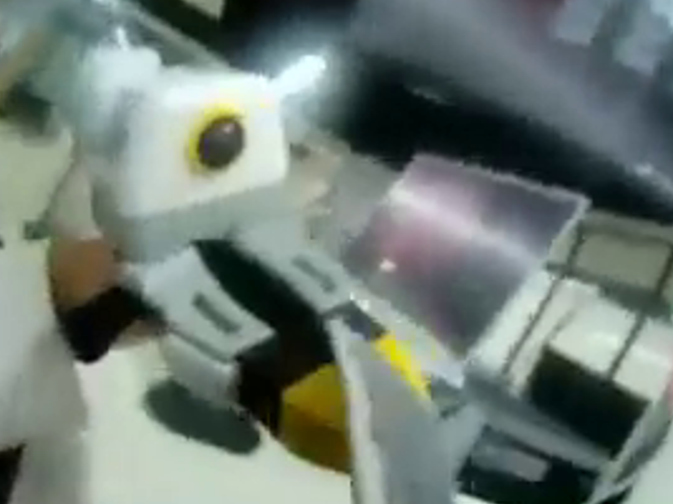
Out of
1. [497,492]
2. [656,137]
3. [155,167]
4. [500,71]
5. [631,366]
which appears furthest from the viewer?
[631,366]

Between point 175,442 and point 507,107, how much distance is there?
53.3cm

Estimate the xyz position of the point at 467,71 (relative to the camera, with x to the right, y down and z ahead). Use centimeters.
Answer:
(16.5, -24.1, 66.6)

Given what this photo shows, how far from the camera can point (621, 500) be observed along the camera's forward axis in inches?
93.64

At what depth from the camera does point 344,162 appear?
5198 millimetres

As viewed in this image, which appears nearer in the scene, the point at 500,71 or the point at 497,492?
the point at 500,71

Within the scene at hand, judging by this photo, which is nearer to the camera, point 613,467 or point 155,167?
point 155,167

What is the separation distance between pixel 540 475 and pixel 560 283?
2453mm

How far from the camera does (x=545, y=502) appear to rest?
2.362m

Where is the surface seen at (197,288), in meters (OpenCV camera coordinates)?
(-0.051, 0.013, 0.192)

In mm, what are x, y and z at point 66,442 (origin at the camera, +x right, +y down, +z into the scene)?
(-167, 108, 279)

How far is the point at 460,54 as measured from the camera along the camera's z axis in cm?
67.6

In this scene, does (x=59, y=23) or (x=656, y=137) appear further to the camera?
(x=59, y=23)

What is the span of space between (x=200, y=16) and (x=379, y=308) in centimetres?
472.0

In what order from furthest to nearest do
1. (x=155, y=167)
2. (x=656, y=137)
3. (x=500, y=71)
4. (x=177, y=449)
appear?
(x=500, y=71) > (x=656, y=137) > (x=177, y=449) > (x=155, y=167)

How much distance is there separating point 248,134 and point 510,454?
2.395m

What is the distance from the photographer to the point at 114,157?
0.181 meters

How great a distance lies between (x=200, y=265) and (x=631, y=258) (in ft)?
14.617

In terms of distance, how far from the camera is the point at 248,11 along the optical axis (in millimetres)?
4315

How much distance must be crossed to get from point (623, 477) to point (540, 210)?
97.69 inches

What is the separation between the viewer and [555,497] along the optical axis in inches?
93.43

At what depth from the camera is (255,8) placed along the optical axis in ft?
13.944

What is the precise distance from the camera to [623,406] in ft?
10.098
